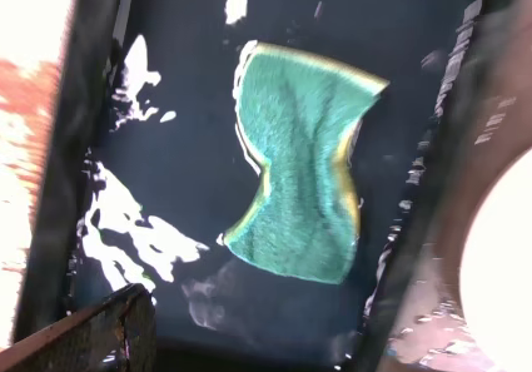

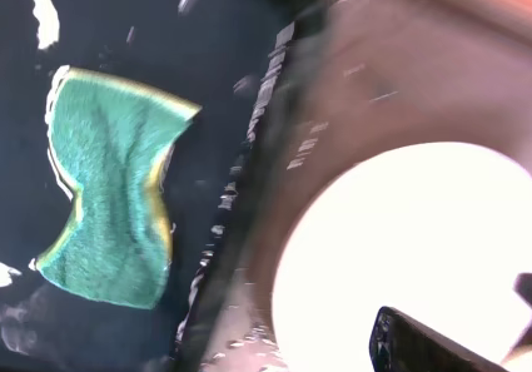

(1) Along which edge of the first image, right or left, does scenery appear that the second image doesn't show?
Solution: left
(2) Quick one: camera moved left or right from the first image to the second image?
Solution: right
